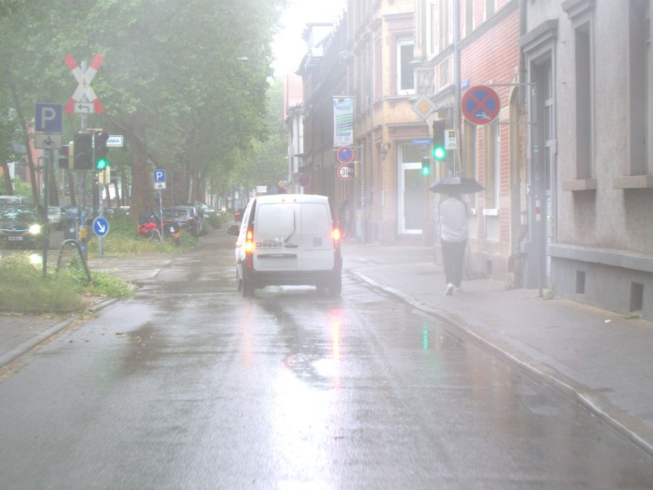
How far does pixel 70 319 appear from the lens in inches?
796

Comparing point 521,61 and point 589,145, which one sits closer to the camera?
point 589,145

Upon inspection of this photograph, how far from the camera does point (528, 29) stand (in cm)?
2660

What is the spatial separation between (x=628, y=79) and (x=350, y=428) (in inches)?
389

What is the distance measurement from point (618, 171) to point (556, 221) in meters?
5.37

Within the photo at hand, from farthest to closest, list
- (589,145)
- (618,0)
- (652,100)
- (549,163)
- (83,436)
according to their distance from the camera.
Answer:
(549,163) → (589,145) → (618,0) → (652,100) → (83,436)

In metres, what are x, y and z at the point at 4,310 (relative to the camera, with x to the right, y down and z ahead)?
(-4.18, 0.84, 20.52)

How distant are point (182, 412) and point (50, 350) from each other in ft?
17.7

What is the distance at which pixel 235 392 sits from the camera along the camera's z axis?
1283cm

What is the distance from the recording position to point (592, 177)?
21.8 m

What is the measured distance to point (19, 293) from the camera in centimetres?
2088

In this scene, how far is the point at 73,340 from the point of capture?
17.8 m

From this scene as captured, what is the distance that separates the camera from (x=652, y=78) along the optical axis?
18668 millimetres

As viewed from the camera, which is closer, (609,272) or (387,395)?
(387,395)

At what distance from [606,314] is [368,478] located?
11.1m

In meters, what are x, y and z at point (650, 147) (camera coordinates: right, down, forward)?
(3.80, -1.13, 18.67)

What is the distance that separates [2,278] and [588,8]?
885cm

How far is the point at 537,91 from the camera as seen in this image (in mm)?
25685

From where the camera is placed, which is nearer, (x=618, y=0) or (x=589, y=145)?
(x=618, y=0)

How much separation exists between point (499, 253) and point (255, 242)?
507 centimetres

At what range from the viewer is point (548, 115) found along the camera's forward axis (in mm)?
22961

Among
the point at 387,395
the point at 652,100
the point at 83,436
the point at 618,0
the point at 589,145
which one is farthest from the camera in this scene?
the point at 589,145

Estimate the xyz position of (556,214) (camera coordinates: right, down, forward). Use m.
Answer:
(3.34, -0.44, 23.09)
